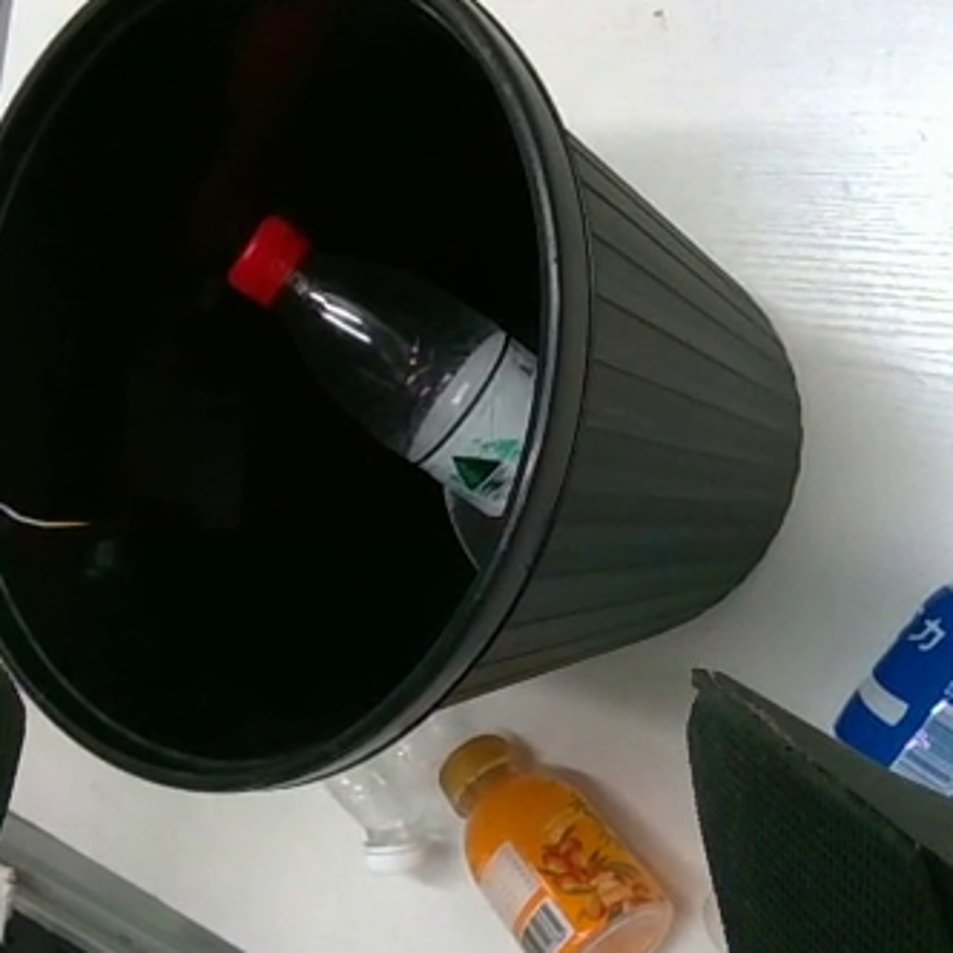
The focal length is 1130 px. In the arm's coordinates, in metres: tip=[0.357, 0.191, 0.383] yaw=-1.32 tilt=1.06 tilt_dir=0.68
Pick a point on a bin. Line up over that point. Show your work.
Bin: pixel (658, 429)
Where the gripper would land: (902, 633)
Gap right in the picture ≈ -0.033 m
Gap up in the picture ≈ 0.059 m
Picture right, in the arm's axes = (cos(yaw), sin(yaw)) = (cos(-1.32), sin(-1.32)) = (0.248, -0.969)
Picture up, in the arm's axes = (-sin(yaw), cos(yaw)) = (0.969, 0.248)
Move = gap right × picture right + gap up × picture up = -0.033 × (0.248, -0.969) + 0.059 × (0.969, 0.248) = (0.049, 0.047) m
Goal = tip + move = (0.357, 0.191) + (0.049, 0.047) = (0.406, 0.238) m
Distance to move = √(0.049² + 0.047²) = 0.068 m
Lined up already (within 0.02 m)? 0.068 ≥ 0.02, so no
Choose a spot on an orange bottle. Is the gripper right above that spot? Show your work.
Orange bottle: pixel (558, 874)
Where the gripper would land: (902, 633)
Gap right in the picture ≈ -0.132 m
Gap up in the picture ≈ -0.104 m
Picture right, in the arm's axes = (cos(yaw), sin(yaw)) = (cos(-1.32), sin(-1.32)) = (0.248, -0.969)
Picture up, in the arm's axes = (-sin(yaw), cos(yaw)) = (0.969, 0.248)
Move = gap right × picture right + gap up × picture up = -0.132 × (0.248, -0.969) + (-0.104) × (0.969, 0.248) = (-0.134, 0.102) m
Goal = tip + move = (0.357, 0.191) + (-0.134, 0.102) = (0.223, 0.293) m
Distance to move = √((-0.134)² + 0.102²) = 0.168 m
Lined up (within 0.02 m)? 0.168 ≥ 0.02, so no
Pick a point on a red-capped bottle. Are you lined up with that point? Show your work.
Red-capped bottle: pixel (400, 371)
Where the gripper would land: (902, 633)
Gap right in the picture ≈ -0.156 m
Gap up in the picture ≈ 0.096 m
Picture right, in the arm's axes = (cos(yaw), sin(yaw)) = (cos(-1.32), sin(-1.32)) = (0.248, -0.969)
Picture up, in the arm's axes = (-sin(yaw), cos(yaw)) = (0.969, 0.248)
Move = gap right × picture right + gap up × picture up = -0.156 × (0.248, -0.969) + 0.096 × (0.969, 0.248) = (0.054, 0.175) m
Goal = tip + move = (0.357, 0.191) + (0.054, 0.175) = (0.411, 0.366) m
Distance to move = √(0.054² + 0.175²) = 0.183 m
Lined up (within 0.02 m)? 0.183 ≥ 0.02, so no
